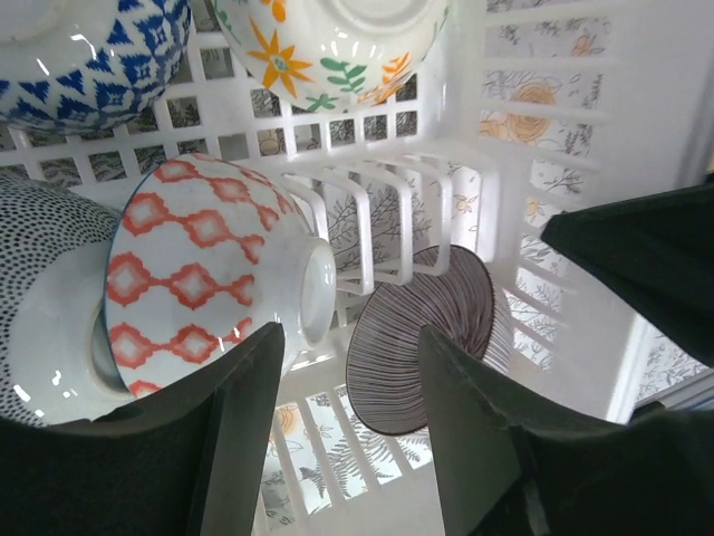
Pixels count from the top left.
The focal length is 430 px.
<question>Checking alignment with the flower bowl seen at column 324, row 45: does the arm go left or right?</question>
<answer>Left.</answer>
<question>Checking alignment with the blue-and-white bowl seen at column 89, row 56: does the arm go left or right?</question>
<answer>Left.</answer>
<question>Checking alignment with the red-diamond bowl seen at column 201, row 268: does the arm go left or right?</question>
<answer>Left.</answer>
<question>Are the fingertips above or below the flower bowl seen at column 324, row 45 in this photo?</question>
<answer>Below.</answer>
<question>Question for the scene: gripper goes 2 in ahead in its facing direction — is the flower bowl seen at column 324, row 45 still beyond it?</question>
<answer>Yep.</answer>
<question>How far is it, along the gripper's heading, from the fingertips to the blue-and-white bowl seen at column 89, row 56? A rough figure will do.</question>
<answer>Approximately 3 in.</answer>
